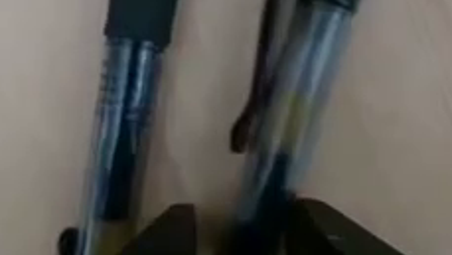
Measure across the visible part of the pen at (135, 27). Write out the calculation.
Real size: about 1.0 cm
Endpoints: (107, 22), (171, 34)
Size in pixels = sqrt((171 - 107)^2 + (34 - 22)^2) = 65 px
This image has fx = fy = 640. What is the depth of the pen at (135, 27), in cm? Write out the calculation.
Distance from the camera = focal length * real size / size in pixels = 640 * 1.0 / 65 = 9.8 cm
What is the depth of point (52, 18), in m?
0.105
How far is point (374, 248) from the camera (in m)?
0.086
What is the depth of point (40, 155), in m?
0.106
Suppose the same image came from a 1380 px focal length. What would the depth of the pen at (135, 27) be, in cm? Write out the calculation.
Distance from the camera = focal length * real size / size in pixels = 1380 * 1.0 / 65 = 21.2 cm
